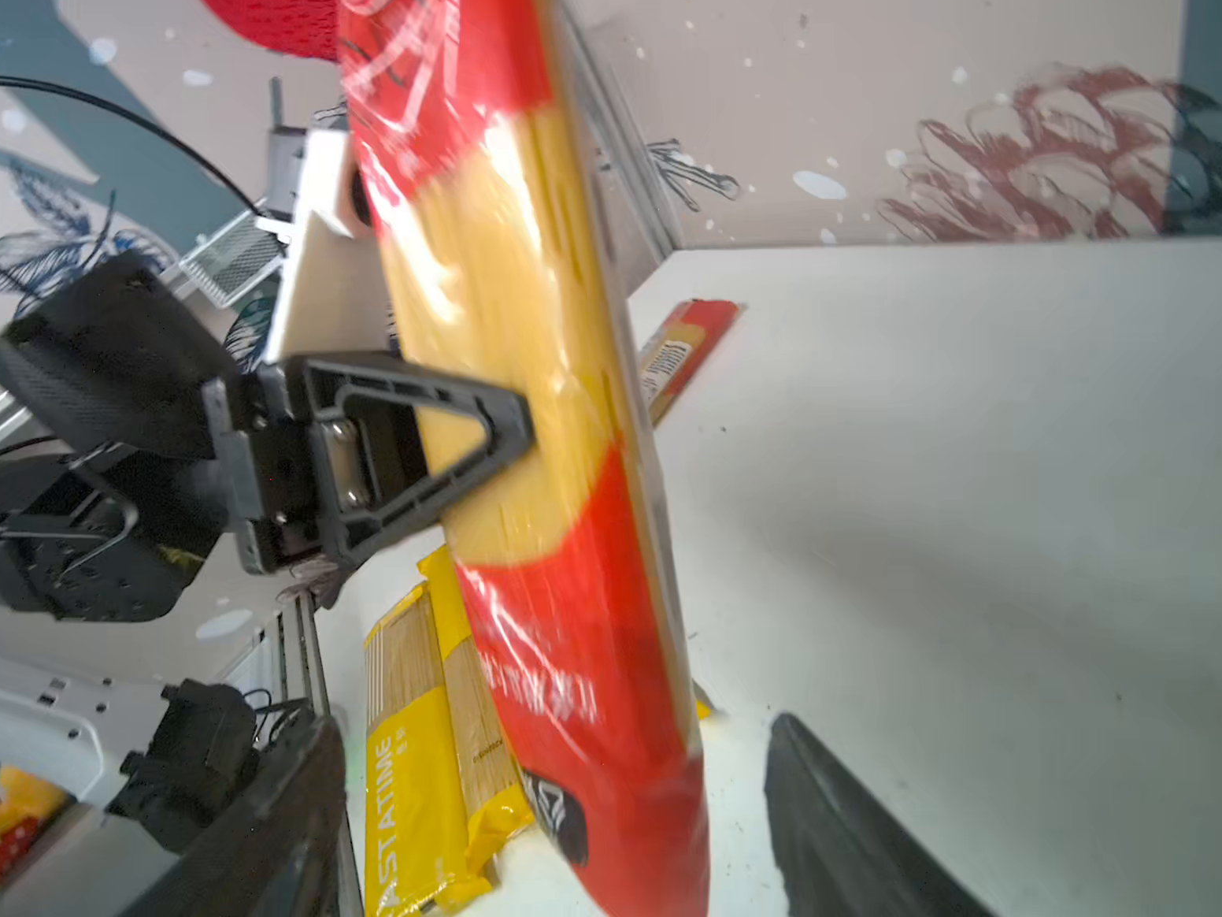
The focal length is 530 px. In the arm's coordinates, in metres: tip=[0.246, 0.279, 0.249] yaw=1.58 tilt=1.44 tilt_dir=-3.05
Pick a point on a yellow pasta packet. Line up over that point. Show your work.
Yellow pasta packet: pixel (415, 807)
Where the gripper would land: below the image
Offset right in the image ≈ -0.247 m
Offset up in the image ≈ 0.114 m
Image right, in the arm's axes = (cos(yaw), sin(yaw)) = (cos(1.58), sin(1.58)) = (-0.009, 1.000)
Image up, in the arm's axes = (-sin(yaw), cos(yaw)) = (-1.000, -0.009)
Move = offset right * image right + offset up * image up = -0.247 * (-0.009, 1.000) + 0.114 * (-1.000, -0.009) = (-0.112, -0.248) m
New position = tip + move = (0.246, 0.279) + (-0.112, -0.248) = (0.134, 0.031) m
Distance to move = sqrt((-0.112)^2 + (-0.248)^2) = 0.272 m
Lined up to begin with (within 0.02 m)? 0.272 >= 0.02, so no
